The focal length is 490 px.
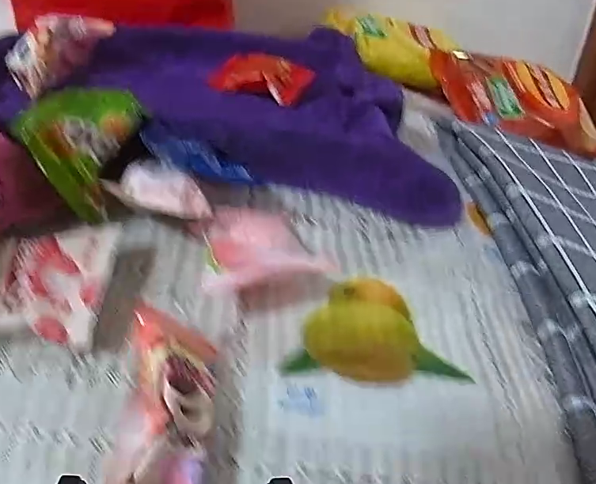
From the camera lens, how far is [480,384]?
200 mm

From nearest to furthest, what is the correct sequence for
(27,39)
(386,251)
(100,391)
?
(100,391)
(386,251)
(27,39)

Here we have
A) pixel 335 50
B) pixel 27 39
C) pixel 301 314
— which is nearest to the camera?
pixel 301 314

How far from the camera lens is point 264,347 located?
0.192 m

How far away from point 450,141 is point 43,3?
405 millimetres

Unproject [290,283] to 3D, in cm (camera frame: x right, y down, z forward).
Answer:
(-0.4, 1.9, 22.3)

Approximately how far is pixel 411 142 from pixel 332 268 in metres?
0.181

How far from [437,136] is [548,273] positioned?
0.596 feet

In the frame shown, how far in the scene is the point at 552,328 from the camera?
0.732ft

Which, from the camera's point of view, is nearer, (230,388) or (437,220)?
(230,388)

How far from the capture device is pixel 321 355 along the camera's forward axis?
194 millimetres

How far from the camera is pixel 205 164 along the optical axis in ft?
0.765

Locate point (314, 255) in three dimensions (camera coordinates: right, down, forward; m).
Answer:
(0.008, 0.006, 0.245)

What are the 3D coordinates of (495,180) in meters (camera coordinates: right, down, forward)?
(0.131, -0.046, 0.303)

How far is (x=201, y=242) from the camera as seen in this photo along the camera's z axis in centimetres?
23.6

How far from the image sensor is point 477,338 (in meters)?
0.226

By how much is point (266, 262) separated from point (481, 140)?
0.699 feet

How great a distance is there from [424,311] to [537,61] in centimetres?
54.5

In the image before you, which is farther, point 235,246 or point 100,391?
point 235,246

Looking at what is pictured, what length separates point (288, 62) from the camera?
0.395 meters

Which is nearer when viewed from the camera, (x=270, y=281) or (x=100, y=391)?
(x=100, y=391)

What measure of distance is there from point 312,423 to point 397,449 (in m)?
0.034

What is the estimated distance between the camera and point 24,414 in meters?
0.145
